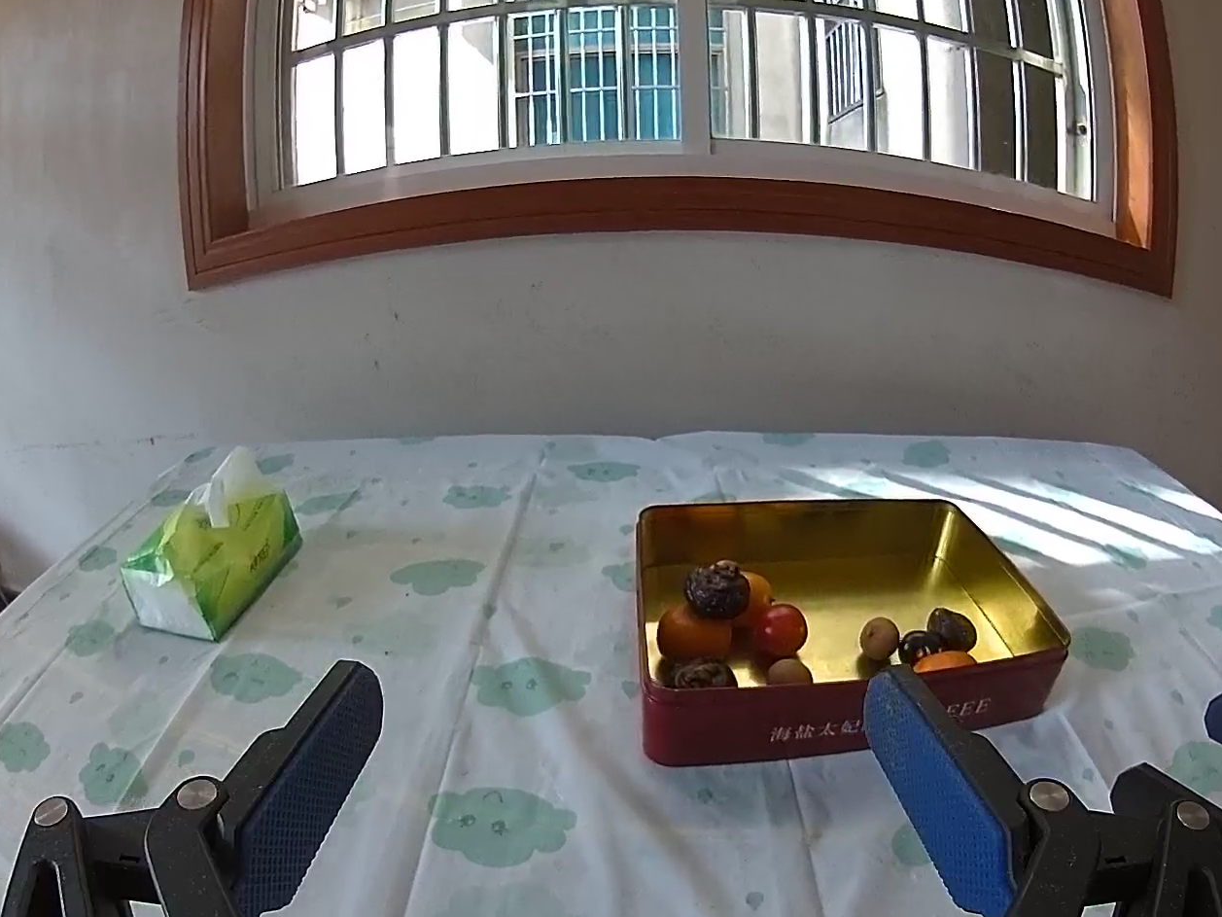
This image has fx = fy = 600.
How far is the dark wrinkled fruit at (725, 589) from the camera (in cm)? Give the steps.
Real size: about 3.6 cm
Endpoints: (684, 589), (750, 589)
Size in the image = 750 - 684 = 66 px
Depth = focal length * real size / size in the image = 600 * 3.6 / 66 = 32.7 cm
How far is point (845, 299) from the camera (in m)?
0.684
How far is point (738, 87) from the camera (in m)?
0.751
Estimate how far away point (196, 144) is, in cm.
60.5
